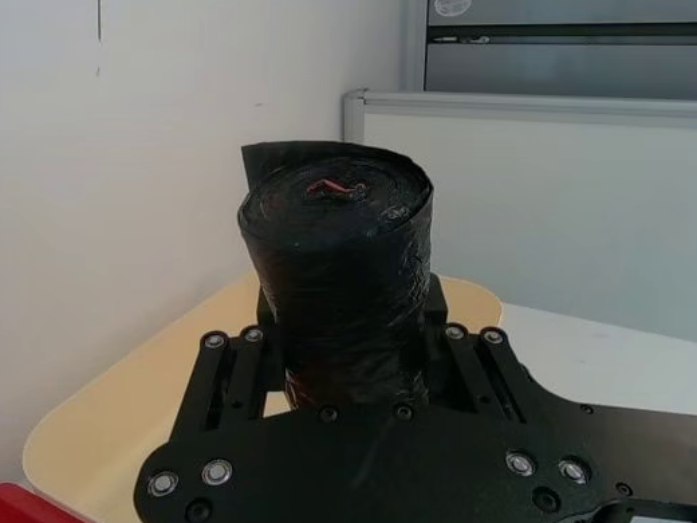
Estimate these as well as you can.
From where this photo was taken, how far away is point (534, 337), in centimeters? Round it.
66 cm.
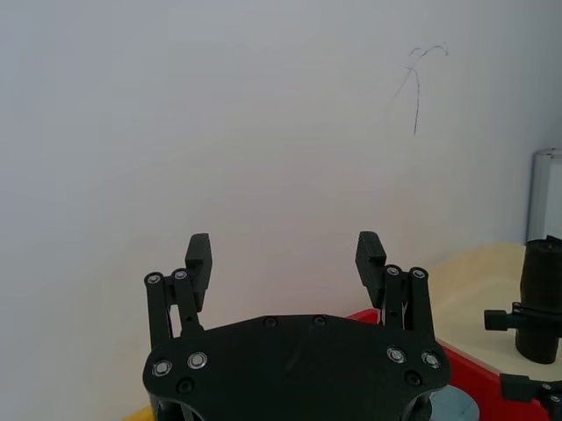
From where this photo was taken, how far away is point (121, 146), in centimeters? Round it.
34 cm.
